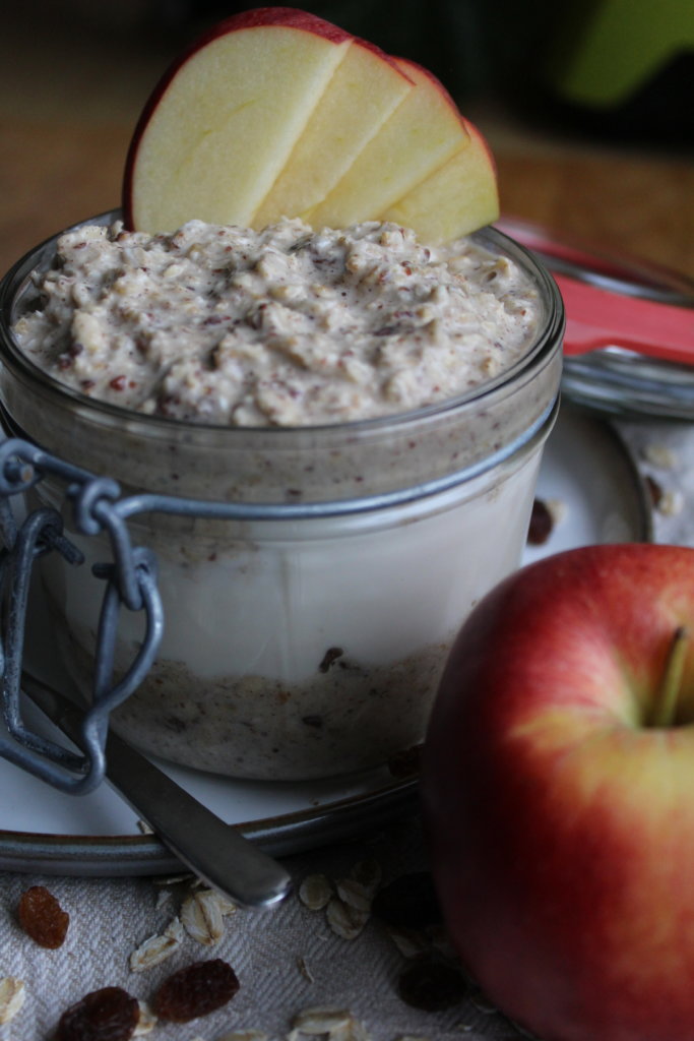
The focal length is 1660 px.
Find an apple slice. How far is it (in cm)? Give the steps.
Position in the image: (228, 118)
Edge pixels: (136, 228), (313, 15)
Size in the image = √((313 - 136)² + (228 - 15)²) = 277 px
Real size ≈ 4.6 cm
Distance = focal length × real size / size in the image = 1660 × 4.6 / 277 = 27.6 cm
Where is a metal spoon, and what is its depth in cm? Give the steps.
Position in the image: (176, 815)
Edge pixels: (22, 678), (275, 903)
Size in the image = √((275 - 22)² + (903 - 678)²) = 339 px
Real size ≈ 5.0 cm
Distance = focal length × real size / size in the image = 1660 × 5.0 / 339 = 24.5 cm
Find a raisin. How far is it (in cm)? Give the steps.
Position in the image: (196, 991)
Edge pixels: (154, 1009), (234, 972)
Size in the image = √((234 - 154)² + (1009 - 972)²) = 88 px
Real size ≈ 1.3 cm
Distance = focal length × real size / size in the image = 1660 × 1.3 / 88 = 24.5 cm
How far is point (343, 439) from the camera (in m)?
0.227
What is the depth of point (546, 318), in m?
0.260
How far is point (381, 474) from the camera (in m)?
0.233
